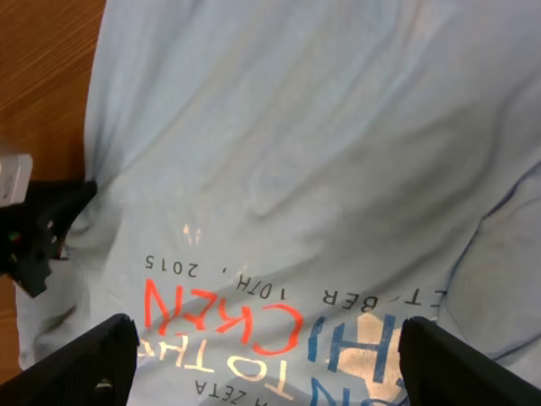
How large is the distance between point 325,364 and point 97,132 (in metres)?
0.31

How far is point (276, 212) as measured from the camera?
314 mm

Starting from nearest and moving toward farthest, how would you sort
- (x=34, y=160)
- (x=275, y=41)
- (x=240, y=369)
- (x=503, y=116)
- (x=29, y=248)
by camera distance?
1. (x=503, y=116)
2. (x=275, y=41)
3. (x=29, y=248)
4. (x=240, y=369)
5. (x=34, y=160)

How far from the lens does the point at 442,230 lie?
0.903 ft

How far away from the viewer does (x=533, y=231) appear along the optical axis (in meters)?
0.26

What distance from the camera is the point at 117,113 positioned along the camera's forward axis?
346 millimetres

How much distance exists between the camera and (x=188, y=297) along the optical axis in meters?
0.36

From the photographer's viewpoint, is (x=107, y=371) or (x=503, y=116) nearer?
(x=107, y=371)

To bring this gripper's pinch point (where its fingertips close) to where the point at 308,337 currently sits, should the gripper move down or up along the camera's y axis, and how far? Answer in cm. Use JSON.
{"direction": "down", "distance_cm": 8.6}

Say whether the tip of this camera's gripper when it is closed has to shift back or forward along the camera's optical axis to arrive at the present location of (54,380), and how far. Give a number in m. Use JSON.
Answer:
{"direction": "back", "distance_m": 0.034}

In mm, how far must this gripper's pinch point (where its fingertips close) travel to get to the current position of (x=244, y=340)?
272

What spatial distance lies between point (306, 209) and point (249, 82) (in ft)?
0.38

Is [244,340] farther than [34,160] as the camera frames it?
No

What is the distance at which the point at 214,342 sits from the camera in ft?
1.18

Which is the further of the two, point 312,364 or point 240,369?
point 240,369

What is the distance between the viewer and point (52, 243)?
0.34 meters

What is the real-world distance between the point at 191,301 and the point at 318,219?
155 millimetres

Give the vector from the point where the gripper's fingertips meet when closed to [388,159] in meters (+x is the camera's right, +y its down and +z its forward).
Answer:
(0.090, -0.067, 0.183)

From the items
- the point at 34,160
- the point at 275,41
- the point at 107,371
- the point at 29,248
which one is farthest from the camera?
the point at 34,160

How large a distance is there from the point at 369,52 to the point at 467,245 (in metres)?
0.16

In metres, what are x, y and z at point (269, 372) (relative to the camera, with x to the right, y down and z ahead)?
(0.000, 0.161, 0.346)

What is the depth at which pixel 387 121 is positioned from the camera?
0.896 feet

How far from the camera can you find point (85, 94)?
35.4 centimetres

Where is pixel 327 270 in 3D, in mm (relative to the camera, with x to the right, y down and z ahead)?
(48, 57, 310)

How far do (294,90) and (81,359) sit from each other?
257 millimetres

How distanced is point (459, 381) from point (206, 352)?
0.33m

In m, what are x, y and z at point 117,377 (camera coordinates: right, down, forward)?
(-0.035, 0.040, 0.084)
